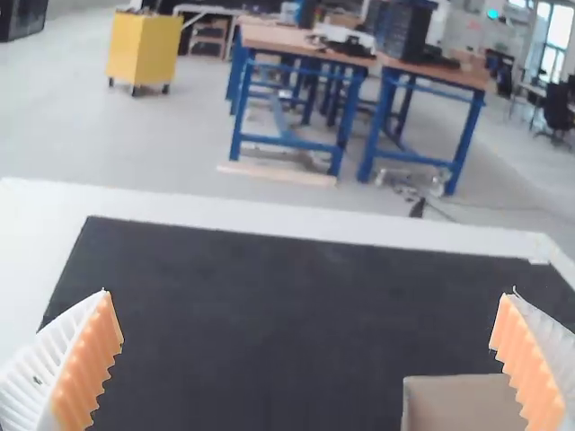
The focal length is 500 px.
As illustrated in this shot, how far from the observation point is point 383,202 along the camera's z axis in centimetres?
355.0

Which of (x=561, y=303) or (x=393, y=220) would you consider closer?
(x=561, y=303)

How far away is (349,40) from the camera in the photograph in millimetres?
3764

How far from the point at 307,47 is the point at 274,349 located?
3.300 metres

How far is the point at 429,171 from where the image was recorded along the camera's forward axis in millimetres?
4457

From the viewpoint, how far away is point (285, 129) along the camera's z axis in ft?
13.411

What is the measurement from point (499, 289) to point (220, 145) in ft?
10.982

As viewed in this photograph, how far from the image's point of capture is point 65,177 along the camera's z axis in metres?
2.935

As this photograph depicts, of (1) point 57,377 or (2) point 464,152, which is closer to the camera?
(1) point 57,377

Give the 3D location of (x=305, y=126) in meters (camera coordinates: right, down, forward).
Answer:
(-0.038, -0.956, 4.766)

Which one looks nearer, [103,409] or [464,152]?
[103,409]

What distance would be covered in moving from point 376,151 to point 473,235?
276.0cm

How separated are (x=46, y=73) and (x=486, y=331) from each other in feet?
20.600

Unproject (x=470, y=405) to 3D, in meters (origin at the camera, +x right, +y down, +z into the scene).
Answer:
(0.141, 0.159, 0.387)

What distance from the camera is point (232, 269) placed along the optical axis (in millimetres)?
807

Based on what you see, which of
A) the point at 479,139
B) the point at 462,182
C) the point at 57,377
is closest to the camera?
the point at 57,377

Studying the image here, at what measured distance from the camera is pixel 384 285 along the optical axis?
2.810 ft

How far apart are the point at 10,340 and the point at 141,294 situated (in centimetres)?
22.9

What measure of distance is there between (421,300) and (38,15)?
828.5cm

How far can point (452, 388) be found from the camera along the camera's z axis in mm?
389

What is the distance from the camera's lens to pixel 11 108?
4.011 meters

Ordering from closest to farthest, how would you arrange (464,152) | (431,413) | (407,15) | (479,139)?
(431,413) → (407,15) → (464,152) → (479,139)

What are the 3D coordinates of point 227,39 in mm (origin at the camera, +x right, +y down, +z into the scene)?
(-1237, -2783, 6942)
